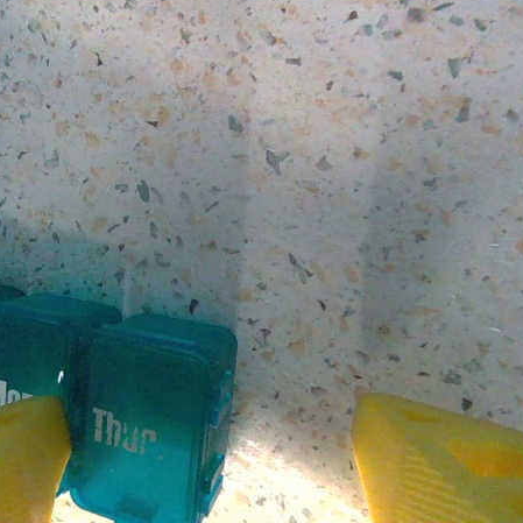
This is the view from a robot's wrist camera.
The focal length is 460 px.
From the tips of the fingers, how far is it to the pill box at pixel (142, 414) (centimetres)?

1.5

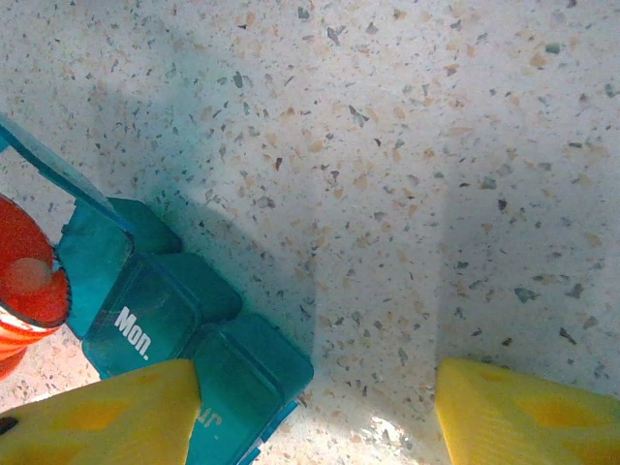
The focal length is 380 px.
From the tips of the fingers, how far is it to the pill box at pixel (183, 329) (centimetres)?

3.6

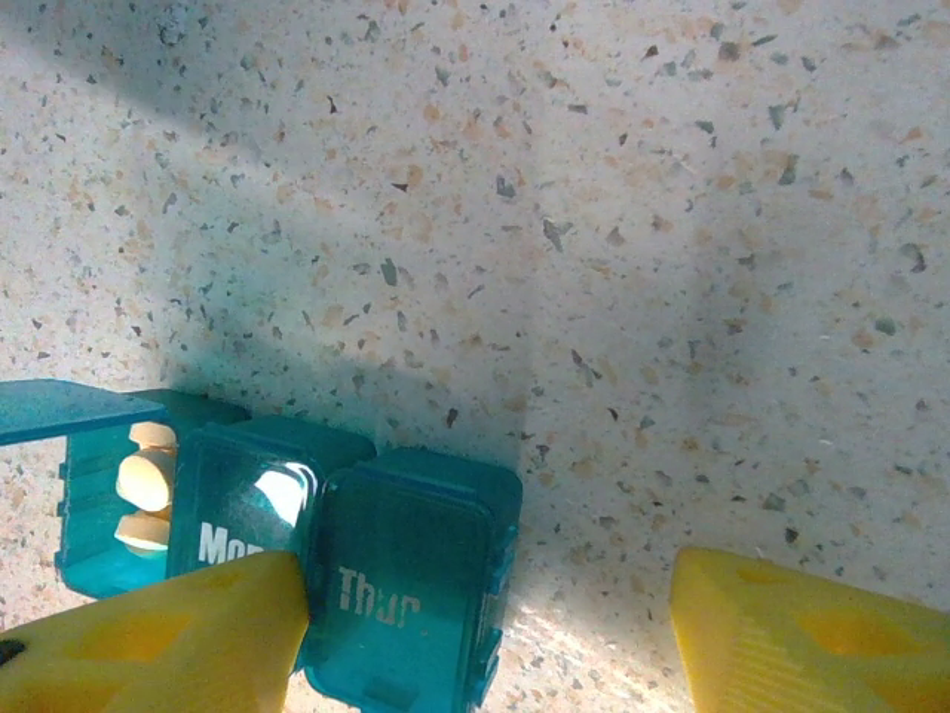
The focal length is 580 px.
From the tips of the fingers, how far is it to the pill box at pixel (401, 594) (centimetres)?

1.4

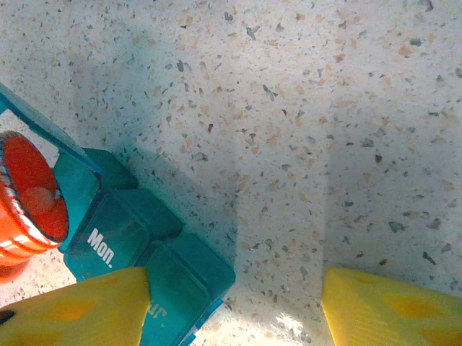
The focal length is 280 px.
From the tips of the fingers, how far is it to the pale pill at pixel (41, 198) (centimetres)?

6.7

